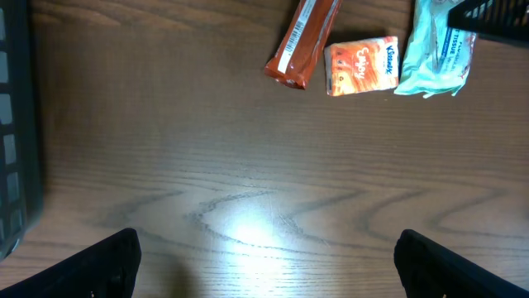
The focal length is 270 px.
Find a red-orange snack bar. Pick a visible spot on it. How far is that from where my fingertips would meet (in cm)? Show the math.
Where the fingertips would meet: pixel (264, 244), depth: about 9.5 cm
Red-orange snack bar: pixel (289, 67), depth: about 28.3 cm
Ahead = object depth - fingertip depth = 28.3 - 9.5 = 18.8 cm
Right of the fingertips: about 2.5 cm
Down from the fingertips: about -12.0 cm
Straight-line distance = sqrt(ahead^2 + right^2 + down^2) = sqrt(18.8^2 + 2.5^2 + (-12.0)^2) = 22.4 cm
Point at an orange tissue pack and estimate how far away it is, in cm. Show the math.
Pixel: (360, 61)
Edges: (327, 71), (397, 61)
Size in pixels = sqrt((397 - 327)^2 + (71 - 61)^2) = 71 px
Physical size: about 7.6 cm
Distance from the camera = focal length * physical size / size in pixels = 270 * 7.6 / 71 = 28.9 cm
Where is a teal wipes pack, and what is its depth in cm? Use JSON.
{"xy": [438, 58], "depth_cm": 27.3}
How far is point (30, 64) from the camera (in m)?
0.276
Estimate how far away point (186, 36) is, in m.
0.290
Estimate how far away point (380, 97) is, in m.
0.317
